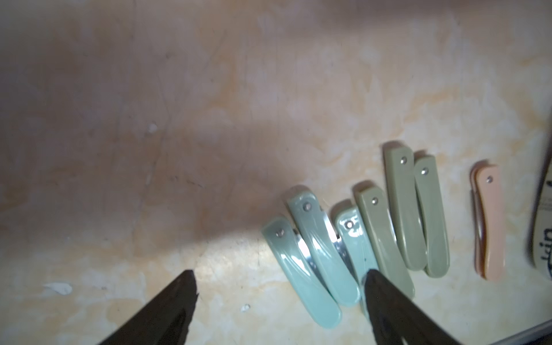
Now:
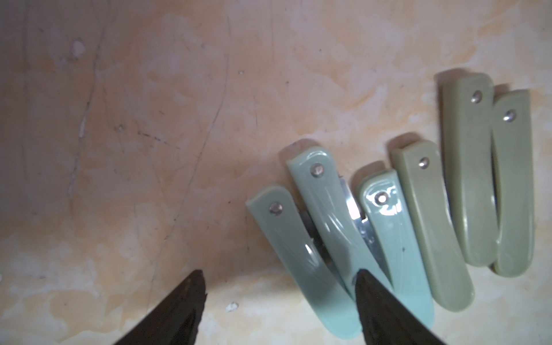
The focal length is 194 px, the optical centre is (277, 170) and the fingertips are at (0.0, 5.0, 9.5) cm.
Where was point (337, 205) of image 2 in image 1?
[320, 229]
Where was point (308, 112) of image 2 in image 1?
[300, 167]
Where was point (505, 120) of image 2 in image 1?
[422, 174]
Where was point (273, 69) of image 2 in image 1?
[278, 141]
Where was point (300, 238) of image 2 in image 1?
[296, 254]
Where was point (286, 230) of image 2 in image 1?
[286, 248]
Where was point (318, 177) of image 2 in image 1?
[307, 211]
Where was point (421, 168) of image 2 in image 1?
[373, 204]
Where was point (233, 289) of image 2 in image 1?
[246, 293]
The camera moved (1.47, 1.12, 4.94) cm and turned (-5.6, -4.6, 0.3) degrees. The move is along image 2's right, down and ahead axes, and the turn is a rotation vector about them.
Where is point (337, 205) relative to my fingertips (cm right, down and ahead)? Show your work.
Match in image 1: (320, 229)
Lens distortion: small
With the camera's turn undone = (320, 229) rotated by (5.6, 4.6, -0.3) degrees = (336, 210)
Shift in y = 210 - 205 = 5 px, too small to triangulate
Estimated depth ≈ 10.0 cm
Right of the camera = (x - centre x) · depth / focal length = (337 - 277) · 10.0 / 194 = 3.1 cm
Down from the camera = (y - centre y) · depth / focal length = (205 - 170) · 10.0 / 194 = 1.8 cm
Offset = (right, down, depth) - fingertips = (3.1, 1.8, 10.0) - (0.0, 5.0, 9.5) = (3.1, -3.2, 0.5) cm
Between the fingers? no
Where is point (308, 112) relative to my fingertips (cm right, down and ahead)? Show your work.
Match in image 1: (300, 167)
Lens distortion: small, but non-square pixels can throw off triangulation
Estimated depth ≈ 9.9 cm
Right of the camera ≈ 1.6 cm
Down from the camera ≈ -2.8 cm
Offset = (right, down, depth) - fingertips = (1.6, -2.8, 9.9) - (0.0, 5.0, 9.5) = (1.6, -7.8, 0.4) cm
Between the fingers? no
